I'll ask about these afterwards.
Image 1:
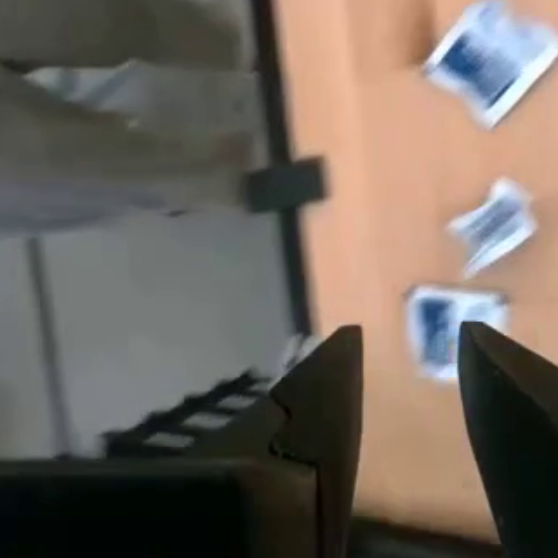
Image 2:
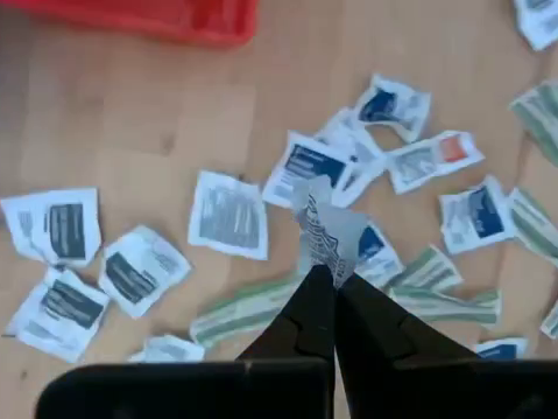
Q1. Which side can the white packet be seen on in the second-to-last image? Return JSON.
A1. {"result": "right"}

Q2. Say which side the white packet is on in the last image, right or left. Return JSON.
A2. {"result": "left"}

